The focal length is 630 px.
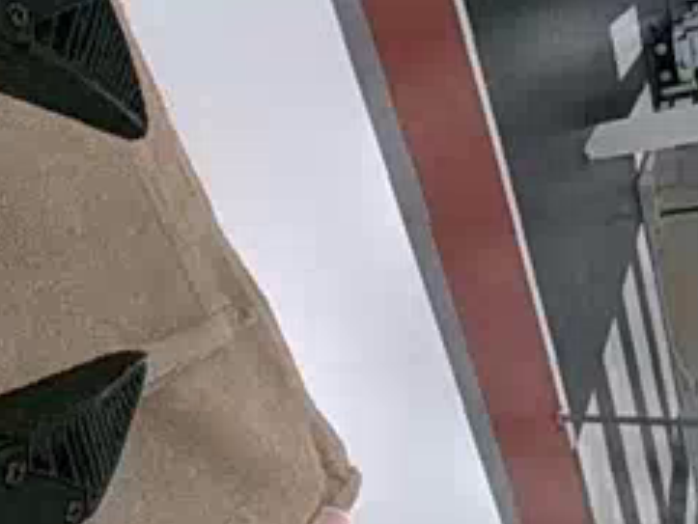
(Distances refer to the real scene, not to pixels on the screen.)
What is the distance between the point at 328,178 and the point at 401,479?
0.256 m

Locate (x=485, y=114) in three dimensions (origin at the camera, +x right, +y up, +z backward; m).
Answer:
(0.656, 0.712, -2.974)

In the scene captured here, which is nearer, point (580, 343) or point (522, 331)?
point (522, 331)

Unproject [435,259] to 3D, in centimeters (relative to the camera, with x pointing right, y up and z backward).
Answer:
(38.4, 1.4, -274.9)

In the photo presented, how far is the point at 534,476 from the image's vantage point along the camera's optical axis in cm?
343.3

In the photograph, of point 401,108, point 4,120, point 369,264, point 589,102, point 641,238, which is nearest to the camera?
point 4,120

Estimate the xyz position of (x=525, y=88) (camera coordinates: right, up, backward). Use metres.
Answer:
(1.020, 1.003, -3.545)

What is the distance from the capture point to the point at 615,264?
15.898 feet

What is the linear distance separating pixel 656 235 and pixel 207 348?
21.831 ft

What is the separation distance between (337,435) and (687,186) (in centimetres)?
682.7

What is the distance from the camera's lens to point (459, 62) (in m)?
2.826

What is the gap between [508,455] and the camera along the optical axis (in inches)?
135.70

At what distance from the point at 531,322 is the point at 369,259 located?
9.104 ft

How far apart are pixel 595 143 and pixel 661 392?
2623mm

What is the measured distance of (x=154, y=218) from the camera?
329mm

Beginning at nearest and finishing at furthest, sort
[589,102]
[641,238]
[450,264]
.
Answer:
[450,264]
[589,102]
[641,238]

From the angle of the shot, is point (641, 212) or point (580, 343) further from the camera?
point (641, 212)

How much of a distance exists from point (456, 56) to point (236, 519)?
8.986 ft

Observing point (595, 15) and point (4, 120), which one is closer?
point (4, 120)

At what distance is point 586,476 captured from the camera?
3.561 m

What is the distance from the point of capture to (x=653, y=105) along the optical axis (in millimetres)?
7268

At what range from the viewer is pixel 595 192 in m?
4.613

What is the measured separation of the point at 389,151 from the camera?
7.630 ft
